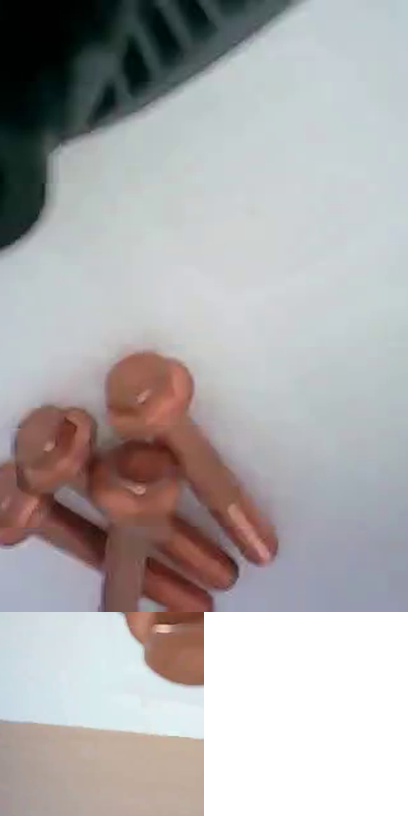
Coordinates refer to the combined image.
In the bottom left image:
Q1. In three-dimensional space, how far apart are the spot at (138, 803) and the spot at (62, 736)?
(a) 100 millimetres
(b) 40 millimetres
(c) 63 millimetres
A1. a

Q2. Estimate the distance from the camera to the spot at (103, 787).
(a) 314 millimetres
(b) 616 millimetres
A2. a

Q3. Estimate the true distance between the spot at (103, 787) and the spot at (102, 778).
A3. 9 millimetres.

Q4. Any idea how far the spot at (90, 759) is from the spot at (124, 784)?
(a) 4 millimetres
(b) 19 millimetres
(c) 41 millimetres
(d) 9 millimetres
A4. c

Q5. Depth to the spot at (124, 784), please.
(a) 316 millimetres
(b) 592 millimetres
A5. a

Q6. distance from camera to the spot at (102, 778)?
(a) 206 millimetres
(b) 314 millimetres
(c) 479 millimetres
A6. b

